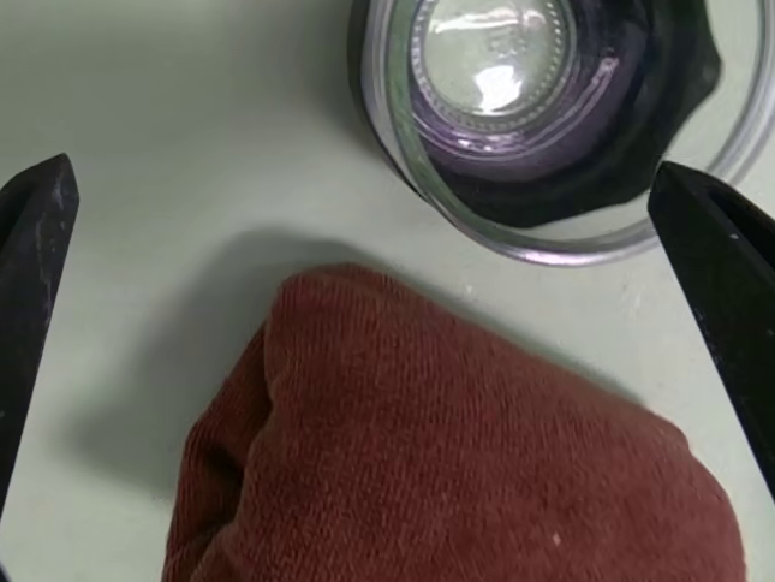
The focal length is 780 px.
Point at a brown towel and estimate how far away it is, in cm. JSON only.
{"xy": [424, 480], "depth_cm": 13.8}
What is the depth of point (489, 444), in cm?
14.4
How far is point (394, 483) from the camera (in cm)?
13.7
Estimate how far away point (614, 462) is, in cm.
15.4
